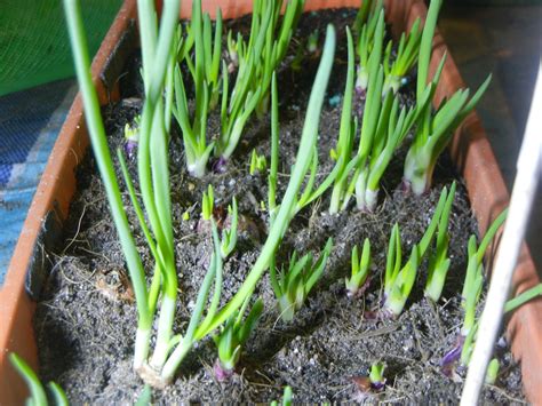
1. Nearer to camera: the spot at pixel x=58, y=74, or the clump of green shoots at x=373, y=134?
The clump of green shoots at x=373, y=134
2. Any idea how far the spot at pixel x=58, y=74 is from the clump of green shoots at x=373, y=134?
14.0 inches
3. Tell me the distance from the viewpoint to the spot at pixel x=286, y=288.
29.4 inches
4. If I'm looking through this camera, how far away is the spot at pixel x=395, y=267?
29.8 inches
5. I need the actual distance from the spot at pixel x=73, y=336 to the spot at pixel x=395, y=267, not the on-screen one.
8.8 inches
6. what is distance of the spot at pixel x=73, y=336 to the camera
29.8 inches
